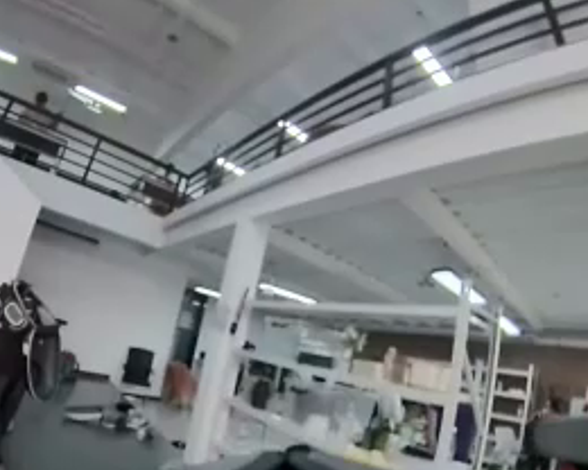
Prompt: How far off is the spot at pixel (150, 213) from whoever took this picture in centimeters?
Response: 508

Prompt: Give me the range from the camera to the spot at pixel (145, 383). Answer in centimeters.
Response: 548

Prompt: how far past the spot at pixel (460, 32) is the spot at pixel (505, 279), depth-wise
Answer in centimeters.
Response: 155

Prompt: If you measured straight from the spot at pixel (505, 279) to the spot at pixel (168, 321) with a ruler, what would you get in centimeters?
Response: 554

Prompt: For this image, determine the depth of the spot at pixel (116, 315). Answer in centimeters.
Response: 530

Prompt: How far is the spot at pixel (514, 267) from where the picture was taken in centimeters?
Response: 376

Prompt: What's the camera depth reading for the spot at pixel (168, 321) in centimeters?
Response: 594

